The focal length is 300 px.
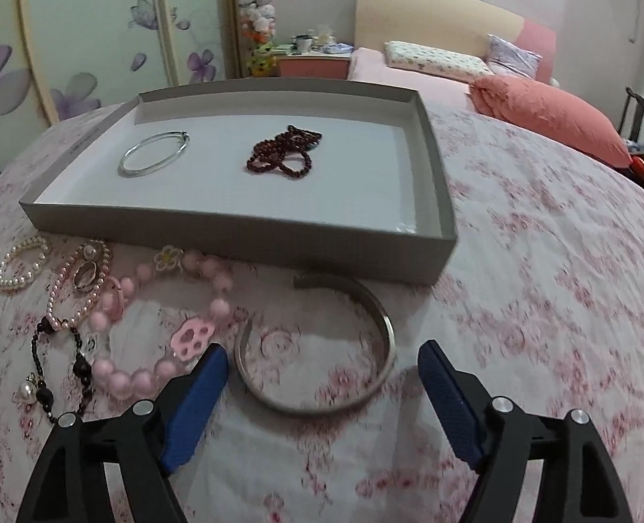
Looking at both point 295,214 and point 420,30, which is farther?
point 420,30

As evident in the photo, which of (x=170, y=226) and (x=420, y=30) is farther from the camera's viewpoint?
(x=420, y=30)

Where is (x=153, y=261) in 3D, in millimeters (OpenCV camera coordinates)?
(-97, -1, 151)

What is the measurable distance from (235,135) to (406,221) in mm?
170

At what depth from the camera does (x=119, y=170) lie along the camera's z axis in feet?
0.710

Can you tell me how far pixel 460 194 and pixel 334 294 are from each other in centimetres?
12.5

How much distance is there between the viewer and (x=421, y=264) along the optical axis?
0.129 meters

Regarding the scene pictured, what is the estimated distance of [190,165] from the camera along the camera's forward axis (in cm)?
21.2

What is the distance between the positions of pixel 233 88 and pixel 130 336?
26.5 cm

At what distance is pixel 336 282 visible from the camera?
142 mm

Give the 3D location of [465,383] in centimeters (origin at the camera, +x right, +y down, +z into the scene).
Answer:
(4.5, 3.8, 8.0)

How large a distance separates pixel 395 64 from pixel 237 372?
176.8cm

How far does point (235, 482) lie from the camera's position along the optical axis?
0.086 meters

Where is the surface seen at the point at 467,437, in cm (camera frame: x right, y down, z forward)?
(4.0, 4.9, 6.4)

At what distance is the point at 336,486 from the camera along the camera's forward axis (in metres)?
0.087

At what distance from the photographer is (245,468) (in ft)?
0.295

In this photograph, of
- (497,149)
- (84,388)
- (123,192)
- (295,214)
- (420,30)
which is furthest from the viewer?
(420,30)

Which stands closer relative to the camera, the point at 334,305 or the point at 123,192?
the point at 334,305

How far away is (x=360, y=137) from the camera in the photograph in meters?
0.235

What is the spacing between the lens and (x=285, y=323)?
0.131 m

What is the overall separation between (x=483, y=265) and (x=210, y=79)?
2.040 metres

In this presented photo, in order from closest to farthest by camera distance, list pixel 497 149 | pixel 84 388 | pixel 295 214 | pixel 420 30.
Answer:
pixel 84 388 → pixel 295 214 → pixel 497 149 → pixel 420 30

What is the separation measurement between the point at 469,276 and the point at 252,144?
0.628 feet
